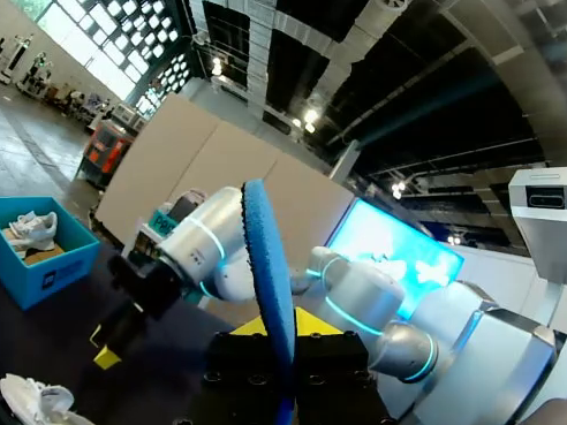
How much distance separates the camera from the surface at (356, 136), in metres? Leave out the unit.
6.616
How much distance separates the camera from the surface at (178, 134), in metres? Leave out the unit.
2.376
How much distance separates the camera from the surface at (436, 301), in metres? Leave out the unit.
0.489
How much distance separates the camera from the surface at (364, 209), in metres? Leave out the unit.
1.957
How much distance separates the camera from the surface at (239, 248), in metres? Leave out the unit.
0.421
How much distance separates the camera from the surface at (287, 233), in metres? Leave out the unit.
2.250
